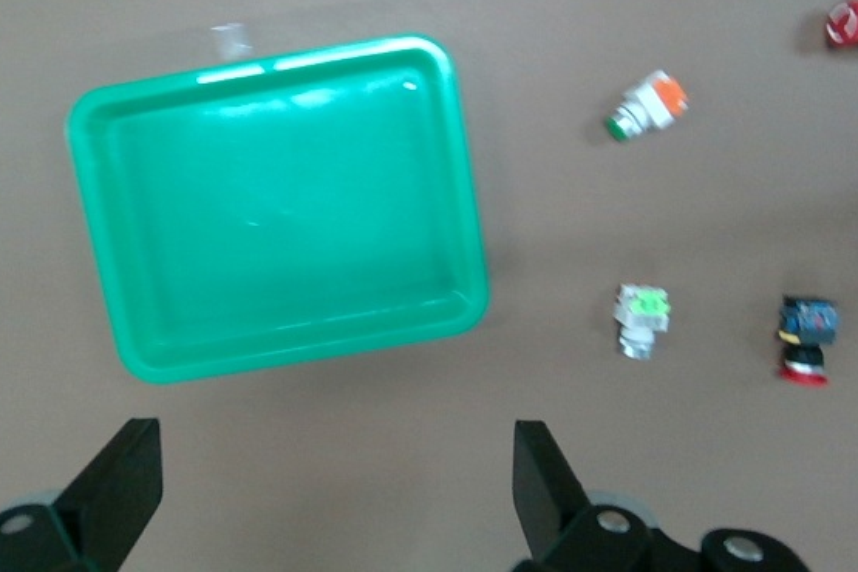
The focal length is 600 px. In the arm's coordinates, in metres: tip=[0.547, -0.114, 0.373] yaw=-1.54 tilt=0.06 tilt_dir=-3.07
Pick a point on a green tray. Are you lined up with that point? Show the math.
Green tray: at (272, 201)
Going straight down, the gripper lands at: (365, 215)
Offset right in the image: about -0.084 m
Offset up in the image: about 0.014 m
Image right, in the arm's axes = (cos(yaw), sin(yaw)) = (cos(-1.54), sin(-1.54)) = (0.031, -1.000)
Image up, in the arm's axes = (-sin(yaw), cos(yaw)) = (1.000, 0.031)
Move = offset right * image right + offset up * image up = -0.084 * (0.031, -1.000) + 0.014 * (1.000, 0.031) = (0.011, 0.084) m
New position = tip + move = (0.547, -0.114) + (0.011, 0.084) = (0.558, -0.030) m
Length of the move = sqrt(0.011^2 + 0.084^2) = 0.085 m
Lined up (within 0.02 m)? 0.085 >= 0.02, so no
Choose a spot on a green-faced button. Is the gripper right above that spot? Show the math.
Green-faced button: at (642, 316)
Going straight down, the gripper lands at: (365, 215)
Offset right in the image: about 0.246 m
Offset up in the image: about -0.094 m
Image right, in the arm's axes = (cos(yaw), sin(yaw)) = (cos(-1.54), sin(-1.54)) = (0.031, -1.000)
Image up, in the arm's axes = (-sin(yaw), cos(yaw)) = (1.000, 0.031)
Move = offset right * image right + offset up * image up = 0.246 * (0.031, -1.000) + (-0.094) * (1.000, 0.031) = (-0.086, -0.249) m
New position = tip + move = (0.547, -0.114) + (-0.086, -0.249) = (0.461, -0.363) m
Length of the move = sqrt((-0.086)^2 + (-0.249)^2) = 0.263 m
Lined up (within 0.02 m)? 0.263 >= 0.02, so no
